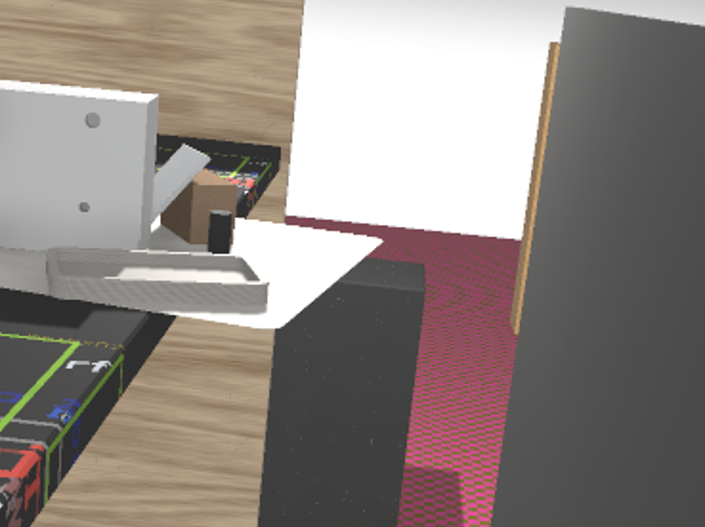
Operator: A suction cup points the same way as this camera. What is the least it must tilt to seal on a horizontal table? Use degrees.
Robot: ~78°
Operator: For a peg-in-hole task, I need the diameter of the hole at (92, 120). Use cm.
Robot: ~1 cm
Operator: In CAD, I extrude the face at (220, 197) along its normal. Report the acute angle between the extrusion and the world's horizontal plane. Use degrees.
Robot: ~0°
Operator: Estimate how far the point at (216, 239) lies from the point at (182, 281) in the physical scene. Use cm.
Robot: ~14 cm
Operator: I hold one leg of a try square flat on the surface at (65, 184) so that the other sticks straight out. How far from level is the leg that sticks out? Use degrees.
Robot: ~0°
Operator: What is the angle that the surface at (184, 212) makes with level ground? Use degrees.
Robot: ~89°
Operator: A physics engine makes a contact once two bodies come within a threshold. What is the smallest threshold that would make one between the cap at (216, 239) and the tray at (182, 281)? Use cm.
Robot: ~5 cm
